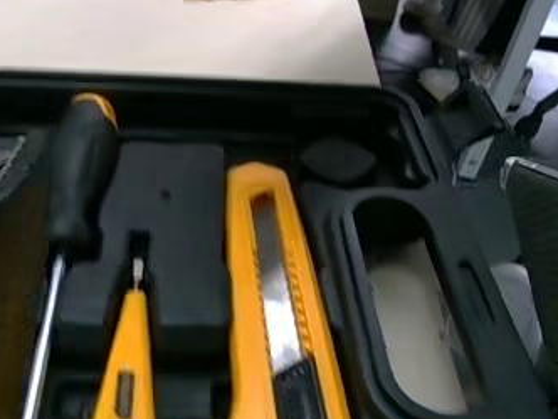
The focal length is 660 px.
please estimate depth for the spot at pixel (315, 253)
In centimeters, please. Number only.
22.2
please estimate depth for the spot at pixel (116, 322)
In centimeters, please. Number only.
19.7
please estimate depth for the spot at pixel (150, 125)
In centimeters, please. Number only.
27.9
please estimate depth for the spot at pixel (432, 159)
In centimeters, please. Number only.
25.6
